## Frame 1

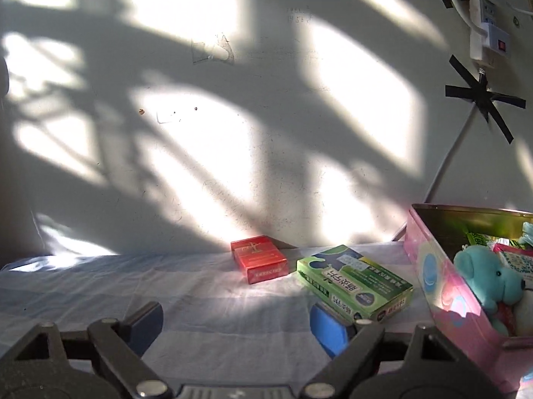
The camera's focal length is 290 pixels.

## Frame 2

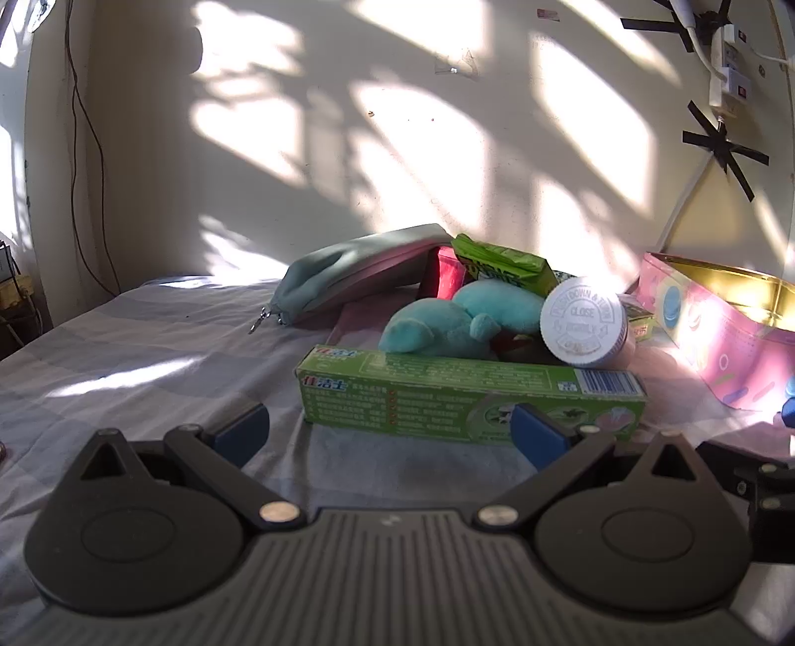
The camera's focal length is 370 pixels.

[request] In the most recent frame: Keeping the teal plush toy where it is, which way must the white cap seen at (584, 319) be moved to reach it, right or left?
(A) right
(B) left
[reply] (B) left
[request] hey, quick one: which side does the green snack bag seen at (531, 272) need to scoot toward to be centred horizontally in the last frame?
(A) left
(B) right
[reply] (A) left
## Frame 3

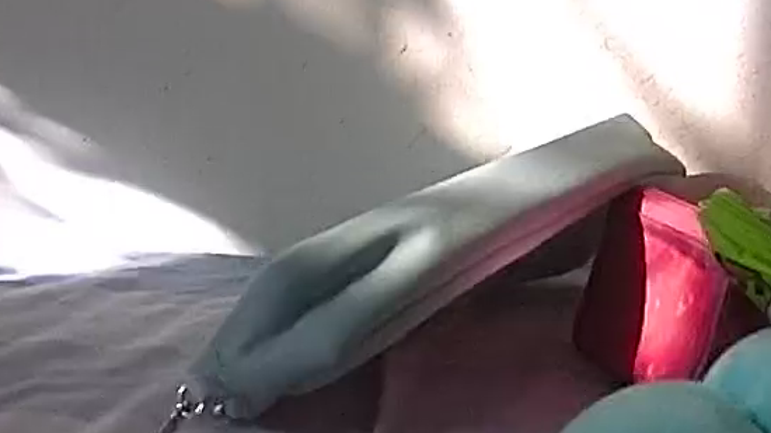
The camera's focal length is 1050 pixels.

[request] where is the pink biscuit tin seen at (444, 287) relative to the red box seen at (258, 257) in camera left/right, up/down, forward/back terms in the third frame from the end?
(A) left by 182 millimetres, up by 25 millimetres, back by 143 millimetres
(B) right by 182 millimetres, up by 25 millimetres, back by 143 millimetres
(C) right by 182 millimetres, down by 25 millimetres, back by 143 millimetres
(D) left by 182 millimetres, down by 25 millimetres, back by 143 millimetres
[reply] (C) right by 182 millimetres, down by 25 millimetres, back by 143 millimetres
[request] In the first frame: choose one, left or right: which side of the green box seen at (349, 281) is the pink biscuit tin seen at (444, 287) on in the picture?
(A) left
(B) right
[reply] (B) right
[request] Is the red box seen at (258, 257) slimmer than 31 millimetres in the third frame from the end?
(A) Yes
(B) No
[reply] (B) No
